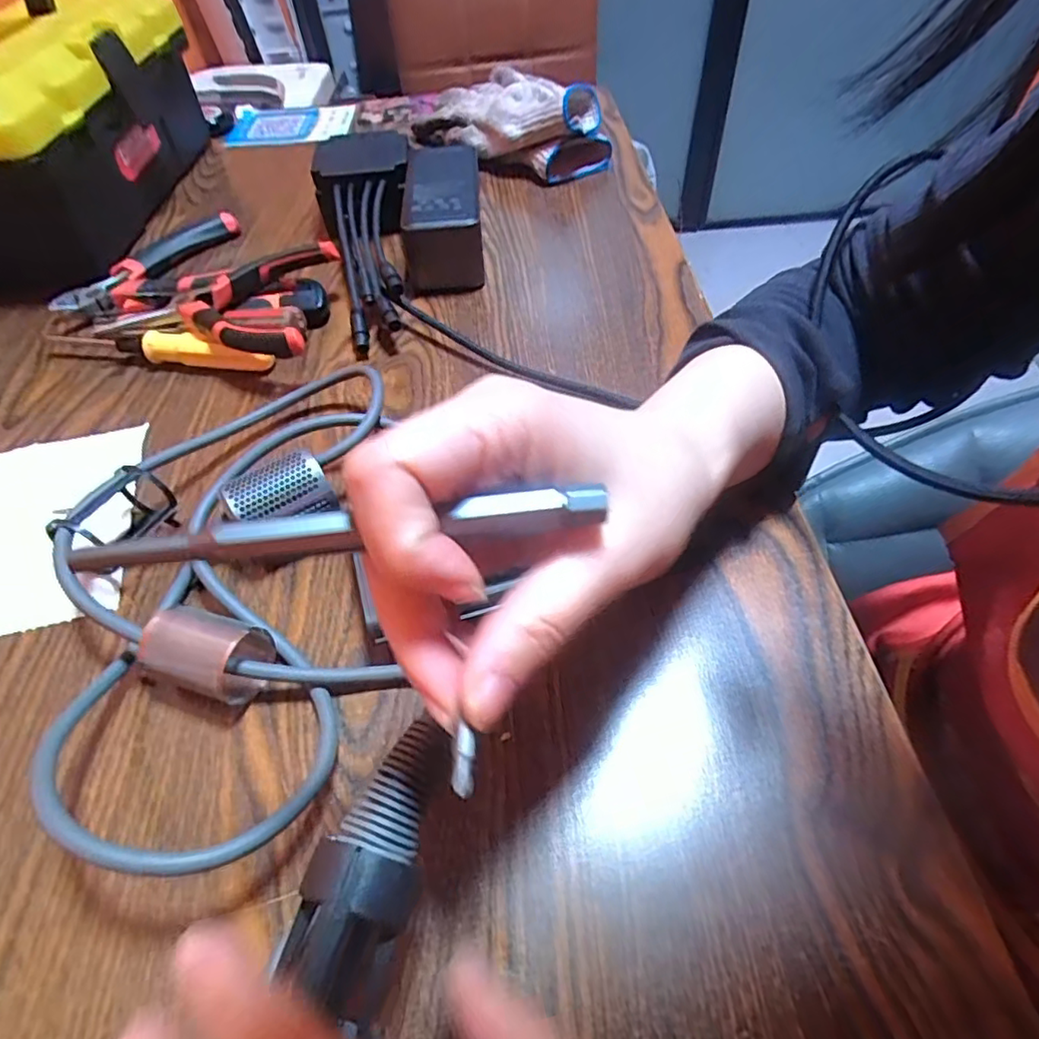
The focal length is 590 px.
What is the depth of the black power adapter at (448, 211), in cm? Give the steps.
Endpoints: (435, 147), (444, 294)
Physical size ≈ 11.0 cm
Apparent size = √((444 - 435)² + (294 - 147)²) = 147 px
Depth = focal length · physical size / apparent size = 590 · 11.0 / 147 = 44.1 cm
